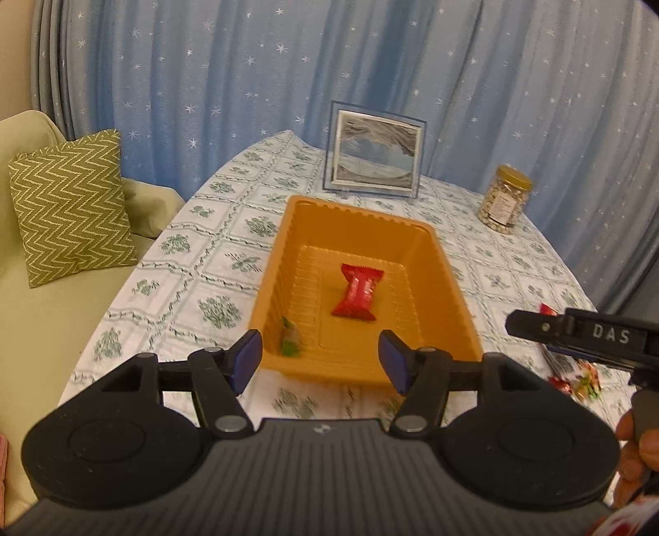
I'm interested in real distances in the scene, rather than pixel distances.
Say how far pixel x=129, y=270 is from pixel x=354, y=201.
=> A string stretched from pixel x=129, y=270 to pixel x=354, y=201 would measure 0.647 m.
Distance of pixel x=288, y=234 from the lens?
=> From the lens, pixel x=288, y=234 is about 0.346 m away.
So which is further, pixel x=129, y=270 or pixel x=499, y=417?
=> Ranking pixel x=129, y=270 and pixel x=499, y=417 by depth, the farther comes out as pixel x=129, y=270.
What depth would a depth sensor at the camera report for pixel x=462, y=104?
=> The camera sees pixel x=462, y=104 at a depth of 0.694 m.
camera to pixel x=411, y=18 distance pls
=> The distance from the camera to pixel x=411, y=18 comes out to 0.620 m.
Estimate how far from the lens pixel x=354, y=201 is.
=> Pixel x=354, y=201 is at a depth of 0.578 m.
